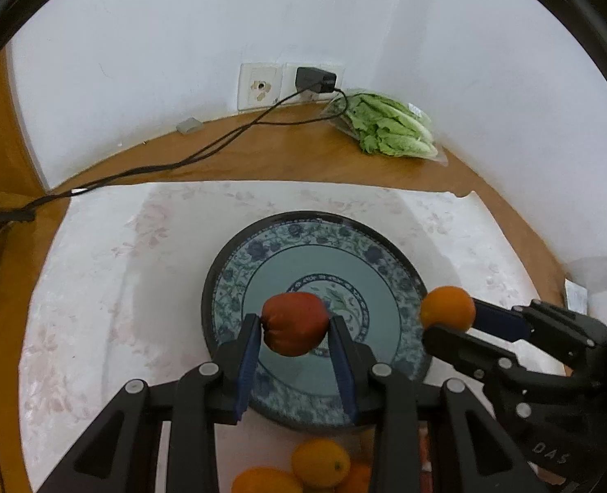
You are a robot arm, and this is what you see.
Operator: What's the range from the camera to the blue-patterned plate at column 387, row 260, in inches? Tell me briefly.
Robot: Maybe 8.4 inches.
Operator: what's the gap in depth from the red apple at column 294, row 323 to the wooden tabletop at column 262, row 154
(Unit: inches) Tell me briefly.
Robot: 8.0 inches.
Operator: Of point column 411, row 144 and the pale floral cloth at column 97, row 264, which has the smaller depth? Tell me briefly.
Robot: The pale floral cloth at column 97, row 264, I think.
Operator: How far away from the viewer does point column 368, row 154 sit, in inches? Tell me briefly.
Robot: Its depth is about 14.6 inches.
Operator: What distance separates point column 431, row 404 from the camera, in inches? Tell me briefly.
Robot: 2.4 inches or so.
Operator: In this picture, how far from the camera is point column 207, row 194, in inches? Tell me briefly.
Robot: Somewhere near 9.4 inches.
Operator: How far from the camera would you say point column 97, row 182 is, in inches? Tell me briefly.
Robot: Its depth is about 8.5 inches.
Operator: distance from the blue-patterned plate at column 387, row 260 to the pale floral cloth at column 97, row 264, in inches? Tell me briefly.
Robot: The distance is about 10.0 inches.
